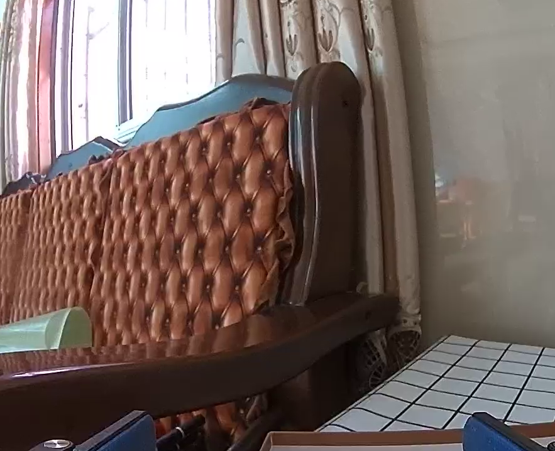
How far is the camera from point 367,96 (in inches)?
26.90

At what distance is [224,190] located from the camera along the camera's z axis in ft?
2.228

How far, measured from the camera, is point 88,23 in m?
1.744

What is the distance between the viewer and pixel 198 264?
677 mm

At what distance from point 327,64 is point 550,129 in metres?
0.321

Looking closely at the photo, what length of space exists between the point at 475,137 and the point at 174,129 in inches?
20.47

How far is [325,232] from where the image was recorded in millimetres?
608

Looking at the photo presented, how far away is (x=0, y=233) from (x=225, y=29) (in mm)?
1075

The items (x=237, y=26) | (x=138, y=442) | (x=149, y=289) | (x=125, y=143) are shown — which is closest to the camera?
(x=138, y=442)

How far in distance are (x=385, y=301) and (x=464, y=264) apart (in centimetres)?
14.0

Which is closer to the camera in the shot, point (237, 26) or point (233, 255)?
point (233, 255)

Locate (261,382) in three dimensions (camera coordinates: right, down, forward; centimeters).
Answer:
(-1.6, 14.5, 42.0)

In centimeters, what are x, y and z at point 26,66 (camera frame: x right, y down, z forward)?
(-100.1, -67.4, 162.4)

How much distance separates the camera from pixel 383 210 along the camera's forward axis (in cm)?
68.2

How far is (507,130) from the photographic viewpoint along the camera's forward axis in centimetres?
59.9

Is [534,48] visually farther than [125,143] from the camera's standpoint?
No

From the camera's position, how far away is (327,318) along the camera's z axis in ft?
1.676

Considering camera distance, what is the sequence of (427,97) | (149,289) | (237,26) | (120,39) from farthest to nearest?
(120,39), (237,26), (149,289), (427,97)

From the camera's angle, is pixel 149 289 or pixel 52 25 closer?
pixel 149 289

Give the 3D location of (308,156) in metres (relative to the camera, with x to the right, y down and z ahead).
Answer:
(0.040, -0.091, 0.607)

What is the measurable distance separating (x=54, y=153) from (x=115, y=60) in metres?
0.572

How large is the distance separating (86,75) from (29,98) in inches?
10.29

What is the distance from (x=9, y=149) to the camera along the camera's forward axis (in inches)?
63.73
